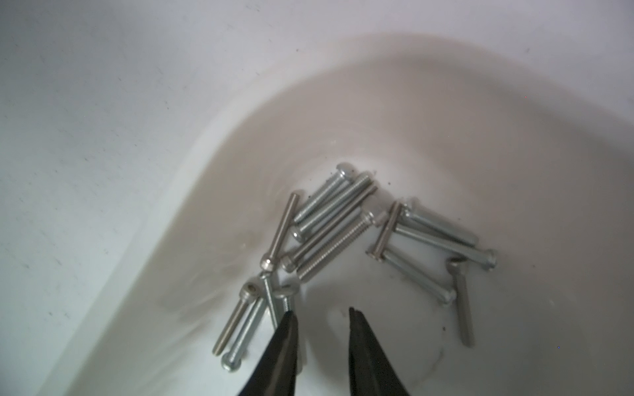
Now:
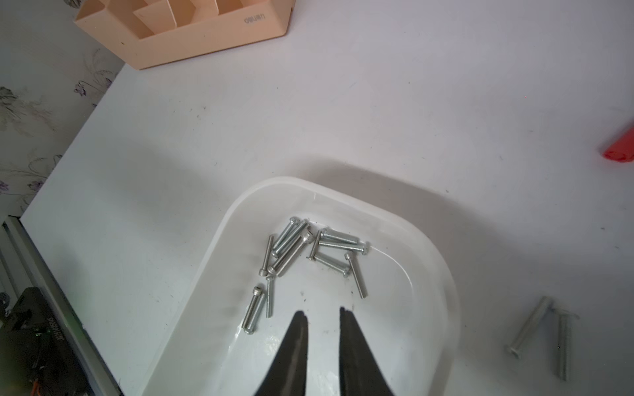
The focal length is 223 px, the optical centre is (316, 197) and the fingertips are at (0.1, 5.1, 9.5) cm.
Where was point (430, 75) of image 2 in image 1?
out of view
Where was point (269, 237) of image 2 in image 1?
[291, 197]
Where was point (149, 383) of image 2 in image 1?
out of view
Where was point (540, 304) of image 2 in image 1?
out of view
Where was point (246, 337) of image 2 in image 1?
[225, 376]
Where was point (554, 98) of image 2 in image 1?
out of view
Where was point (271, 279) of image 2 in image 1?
[283, 277]
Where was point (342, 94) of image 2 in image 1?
out of view
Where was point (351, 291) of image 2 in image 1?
[442, 326]
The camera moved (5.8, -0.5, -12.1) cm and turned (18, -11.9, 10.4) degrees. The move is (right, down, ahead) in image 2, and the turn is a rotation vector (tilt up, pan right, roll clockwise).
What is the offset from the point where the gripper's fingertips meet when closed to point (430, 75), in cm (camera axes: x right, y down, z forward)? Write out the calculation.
Same point in image 1: out of view, so can't triangulate
Depth ≈ 22.4 cm
Right of the camera ≈ 11.4 cm
Down from the camera ≈ -11.4 cm
Offset = (right, down, depth) - fingertips = (11.4, -11.4, 22.4) - (0.1, 5.1, 9.5) = (11.3, -16.5, 12.9) cm
Between the fingers? no
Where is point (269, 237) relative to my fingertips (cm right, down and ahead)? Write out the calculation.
Same point in image 1: (291, 197)
Lens distortion: small
With the camera's turn undone = (291, 197) rotated by (-18, 11.9, -10.4) degrees = (345, 270)
Disparity in x = 345 - 269 = 76 px
Pixels from centre = 345 - 316 = 29 px
Depth = (focal length · move right - pixels from centre · move ahead) / disparity = (223 · 5.8 - 29 · (-12.1)) / 76 = (1293.4 - (-350.9)) / 76 = 1644.3 / 76 = 21.6 cm
Right of the camera ≈ -4.6 cm
Down from the camera ≈ 3.7 cm
Offset = (right, down, depth) - fingertips = (-4.6, 3.7, 21.6) - (0.1, 5.1, 9.5) = (-4.7, -1.4, 12.1) cm
Between the fingers? no
